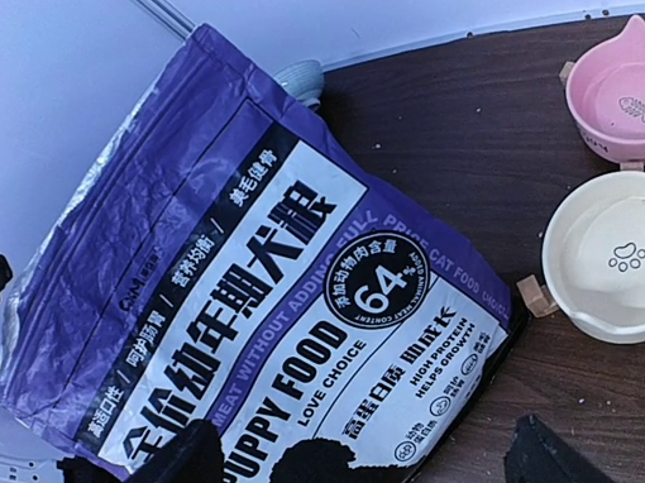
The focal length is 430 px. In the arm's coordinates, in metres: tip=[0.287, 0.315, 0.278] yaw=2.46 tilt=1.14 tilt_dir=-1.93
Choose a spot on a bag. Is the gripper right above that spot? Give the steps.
Bag: at (228, 277)
Where the gripper would land: (560, 451)
Offset right in the image ~ -0.106 m
Offset up in the image ~ 0.091 m
Image right, in the arm's axes = (cos(yaw), sin(yaw)) = (cos(2.46), sin(2.46)) = (-0.777, 0.630)
Image up, in the arm's axes = (-sin(yaw), cos(yaw)) = (-0.630, -0.777)
Move = offset right * image right + offset up * image up = -0.106 * (-0.777, 0.630) + 0.091 * (-0.630, -0.777) = (0.025, -0.137) m
Goal = tip + move = (0.287, 0.315) + (0.025, -0.137) = (0.312, 0.178) m
Distance to move = sqrt(0.025**2 + (-0.137)**2) = 0.139 m
Lined up (within 0.02 m)? 0.139 >= 0.02, so no
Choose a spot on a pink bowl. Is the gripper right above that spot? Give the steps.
Pink bowl: at (635, 85)
Where the gripper would land: (560, 451)
Offset right in the image ~ 0.161 m
Offset up in the image ~ 0.280 m
Image right, in the arm's axes = (cos(yaw), sin(yaw)) = (cos(2.46), sin(2.46)) = (-0.777, 0.630)
Image up, in the arm's axes = (-sin(yaw), cos(yaw)) = (-0.630, -0.777)
Move = offset right * image right + offset up * image up = 0.161 * (-0.777, 0.630) + 0.280 * (-0.630, -0.777) = (-0.301, -0.116) m
Goal = tip + move = (0.287, 0.315) + (-0.301, -0.116) = (-0.014, 0.199) m
Distance to move = sqrt((-0.301)**2 + (-0.116)**2) = 0.323 m
Lined up (within 0.02 m)? 0.323 >= 0.02, so no
